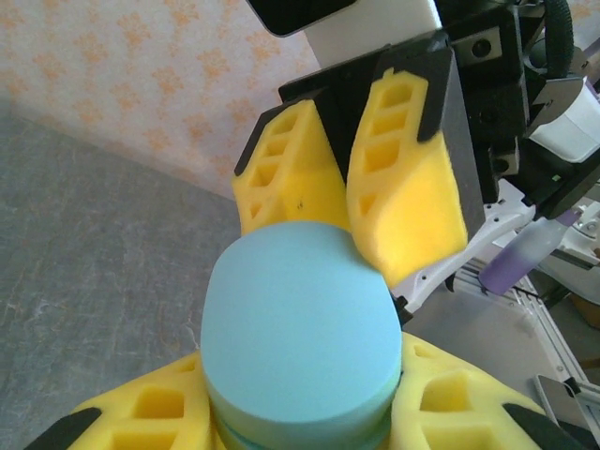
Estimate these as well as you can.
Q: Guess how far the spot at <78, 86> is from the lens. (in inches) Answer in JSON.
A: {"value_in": 27.3}
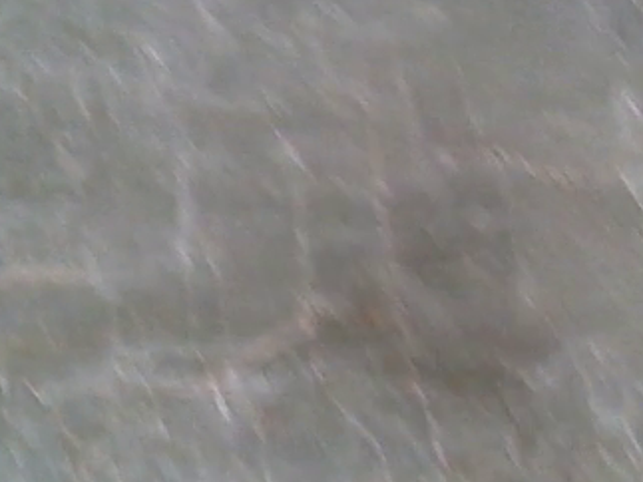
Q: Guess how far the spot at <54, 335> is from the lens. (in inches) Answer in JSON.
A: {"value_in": 5.7}
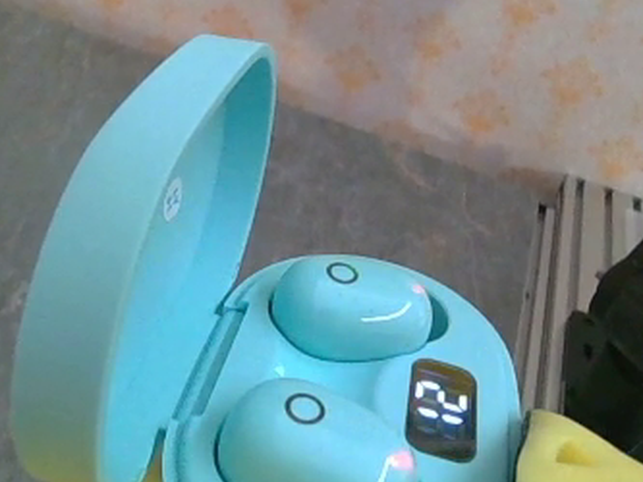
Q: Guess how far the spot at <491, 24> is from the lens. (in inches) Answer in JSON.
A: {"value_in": 28.2}
